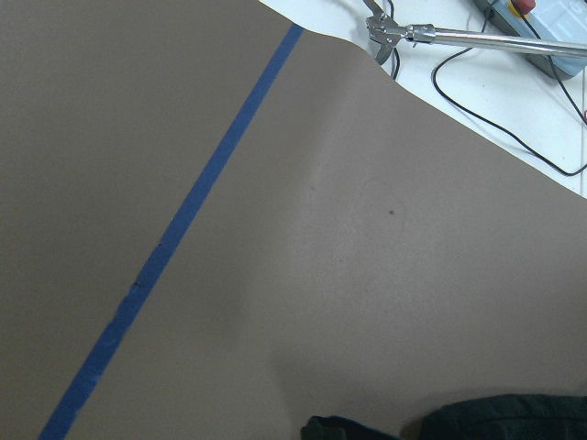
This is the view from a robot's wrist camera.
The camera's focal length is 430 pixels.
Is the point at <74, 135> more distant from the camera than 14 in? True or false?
False
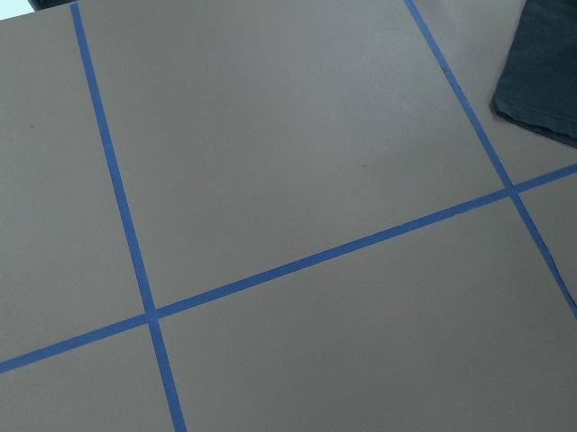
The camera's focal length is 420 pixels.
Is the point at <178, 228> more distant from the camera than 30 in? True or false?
False
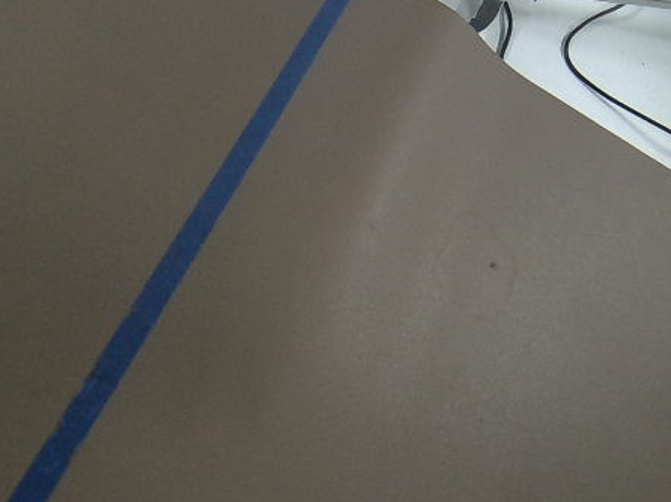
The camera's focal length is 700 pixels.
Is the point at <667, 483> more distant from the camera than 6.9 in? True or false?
True
